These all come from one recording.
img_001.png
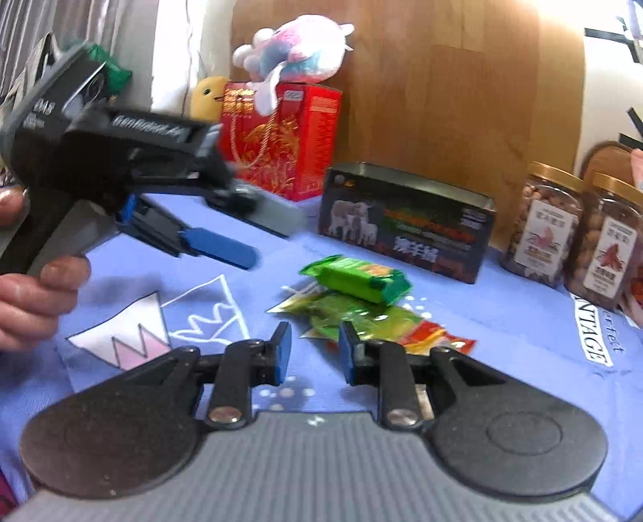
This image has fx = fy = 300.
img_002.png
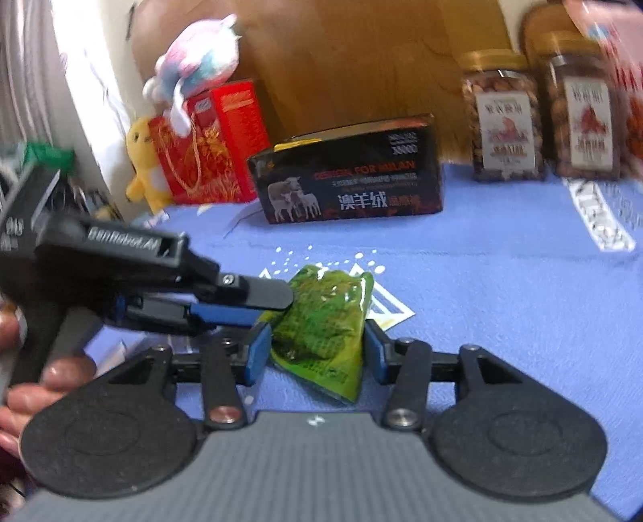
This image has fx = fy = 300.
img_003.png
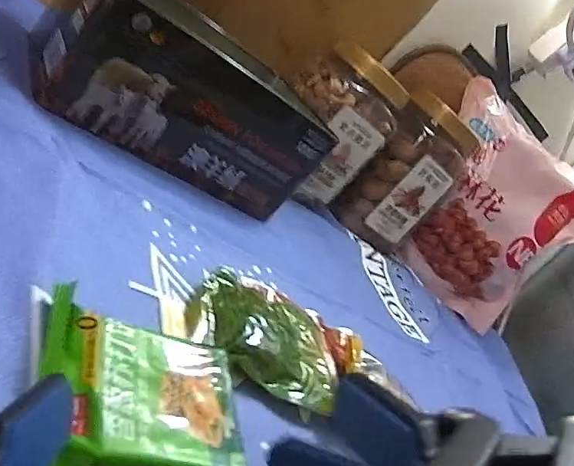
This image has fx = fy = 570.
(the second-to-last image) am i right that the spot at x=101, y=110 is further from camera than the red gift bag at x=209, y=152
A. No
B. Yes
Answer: B
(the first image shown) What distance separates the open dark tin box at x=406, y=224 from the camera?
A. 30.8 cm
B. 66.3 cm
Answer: A
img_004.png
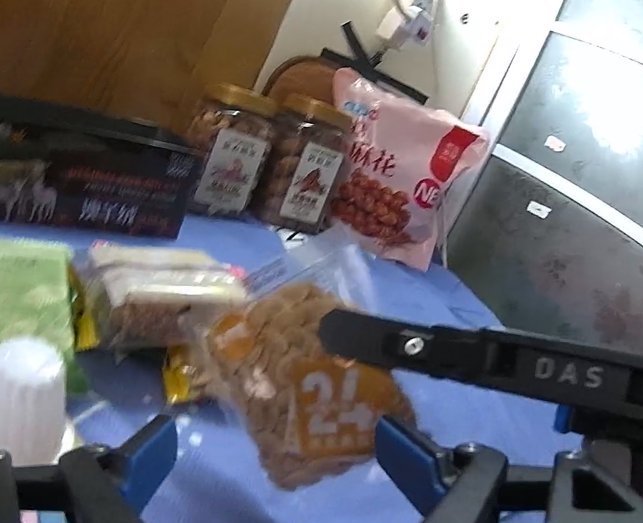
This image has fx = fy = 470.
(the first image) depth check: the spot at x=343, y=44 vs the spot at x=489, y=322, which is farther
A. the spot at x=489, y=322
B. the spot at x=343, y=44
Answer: B
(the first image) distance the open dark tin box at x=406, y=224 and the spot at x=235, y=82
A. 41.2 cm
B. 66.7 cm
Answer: A
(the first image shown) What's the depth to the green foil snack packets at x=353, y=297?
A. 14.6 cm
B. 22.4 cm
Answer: B
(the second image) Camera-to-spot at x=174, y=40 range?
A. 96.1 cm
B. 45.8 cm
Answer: B
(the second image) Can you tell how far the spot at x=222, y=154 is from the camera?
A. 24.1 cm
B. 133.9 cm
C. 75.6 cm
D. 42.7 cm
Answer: D
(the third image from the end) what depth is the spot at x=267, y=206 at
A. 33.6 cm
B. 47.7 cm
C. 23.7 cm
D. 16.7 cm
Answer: A
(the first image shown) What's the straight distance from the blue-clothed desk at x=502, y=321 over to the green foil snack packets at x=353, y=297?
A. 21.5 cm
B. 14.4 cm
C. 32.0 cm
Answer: B
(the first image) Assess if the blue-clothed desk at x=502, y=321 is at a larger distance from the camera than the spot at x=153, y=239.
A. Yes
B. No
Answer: A
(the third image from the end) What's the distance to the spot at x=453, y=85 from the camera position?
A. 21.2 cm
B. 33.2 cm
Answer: B
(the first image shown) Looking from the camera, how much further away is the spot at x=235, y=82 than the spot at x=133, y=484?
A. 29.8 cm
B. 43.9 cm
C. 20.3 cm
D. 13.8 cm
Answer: B
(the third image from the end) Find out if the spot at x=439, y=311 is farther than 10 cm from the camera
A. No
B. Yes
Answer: B
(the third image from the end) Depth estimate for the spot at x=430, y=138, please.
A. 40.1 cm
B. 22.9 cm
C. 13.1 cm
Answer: B
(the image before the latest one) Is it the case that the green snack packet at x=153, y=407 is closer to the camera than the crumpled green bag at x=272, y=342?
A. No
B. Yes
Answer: B
